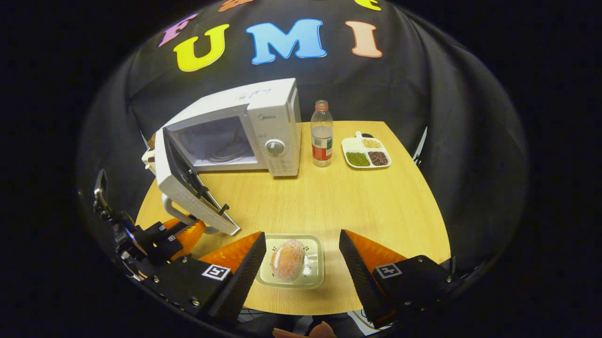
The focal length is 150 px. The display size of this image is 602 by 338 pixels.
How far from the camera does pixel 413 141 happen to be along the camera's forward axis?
72.0 centimetres

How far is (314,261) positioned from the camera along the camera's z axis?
0.871 ft

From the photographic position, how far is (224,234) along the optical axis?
1.054 feet

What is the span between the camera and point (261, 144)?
0.339 m

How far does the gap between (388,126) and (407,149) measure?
0.771 ft

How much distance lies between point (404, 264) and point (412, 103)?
2.800 ft

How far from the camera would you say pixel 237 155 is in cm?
45.7

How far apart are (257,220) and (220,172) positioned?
0.825 feet

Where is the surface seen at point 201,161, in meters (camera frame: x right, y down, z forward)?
(-0.357, -0.044, 0.446)

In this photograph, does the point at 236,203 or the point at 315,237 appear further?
the point at 236,203

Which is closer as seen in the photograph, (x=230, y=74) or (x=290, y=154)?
(x=290, y=154)

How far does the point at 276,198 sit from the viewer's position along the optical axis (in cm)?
39.3

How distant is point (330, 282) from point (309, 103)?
0.765 metres

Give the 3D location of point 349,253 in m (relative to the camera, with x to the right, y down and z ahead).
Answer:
(0.041, 0.080, 0.109)

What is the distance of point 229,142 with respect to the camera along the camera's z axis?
0.509 meters

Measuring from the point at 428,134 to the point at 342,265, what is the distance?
72.8 cm

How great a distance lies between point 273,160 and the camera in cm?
37.9

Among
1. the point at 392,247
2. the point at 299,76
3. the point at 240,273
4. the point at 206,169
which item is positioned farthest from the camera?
the point at 299,76

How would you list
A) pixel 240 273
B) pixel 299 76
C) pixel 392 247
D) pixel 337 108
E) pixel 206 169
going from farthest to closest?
1. pixel 337 108
2. pixel 299 76
3. pixel 206 169
4. pixel 392 247
5. pixel 240 273

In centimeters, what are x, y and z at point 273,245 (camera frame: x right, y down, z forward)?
(-6.5, 18.8, 30.1)

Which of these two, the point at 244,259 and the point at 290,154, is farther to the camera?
the point at 290,154

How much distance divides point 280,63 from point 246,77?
0.562 feet

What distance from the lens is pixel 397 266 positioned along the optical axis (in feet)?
0.204
